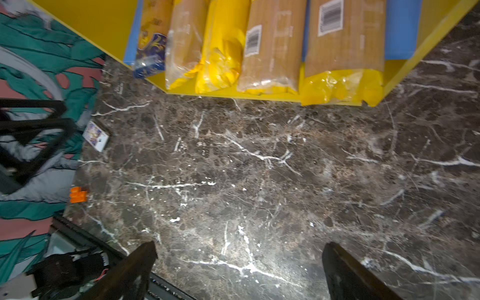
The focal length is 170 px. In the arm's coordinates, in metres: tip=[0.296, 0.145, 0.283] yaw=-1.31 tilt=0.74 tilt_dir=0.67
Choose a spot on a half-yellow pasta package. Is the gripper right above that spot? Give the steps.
Half-yellow pasta package: at (345, 52)
Where the gripper would land: (283, 207)
Offset right in the picture ≈ 0.089 m
Offset up in the picture ≈ 0.167 m
Picture right, in the arm's axes = (cos(yaw), sin(yaw)) = (cos(-1.31), sin(-1.31)) = (0.258, -0.966)
Picture up, in the arm's axes = (-sin(yaw), cos(yaw)) = (0.966, 0.258)
Move = offset right · picture right + offset up · picture up = 0.089 · (0.258, -0.966) + 0.167 · (0.966, 0.258) = (0.184, -0.043) m
Goal = tip + move = (0.296, 0.145) + (0.184, -0.043) = (0.480, 0.102) m
Length of the move = √(0.184² + (-0.043)²) = 0.189 m
Lined up (within 0.02 m)? 0.189 ≥ 0.02, so no
